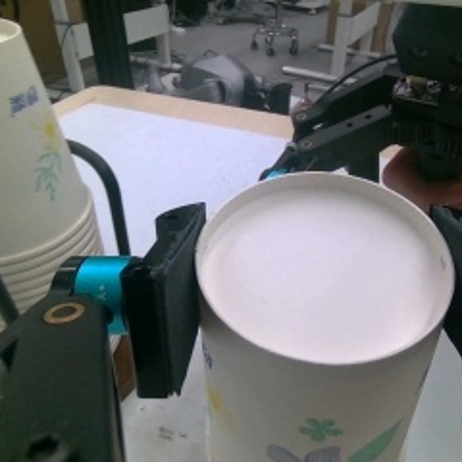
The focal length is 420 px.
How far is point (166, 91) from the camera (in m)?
2.131
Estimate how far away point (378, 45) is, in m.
3.209
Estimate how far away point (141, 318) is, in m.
0.074
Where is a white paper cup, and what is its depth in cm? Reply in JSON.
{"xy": [326, 272], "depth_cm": 8.7}
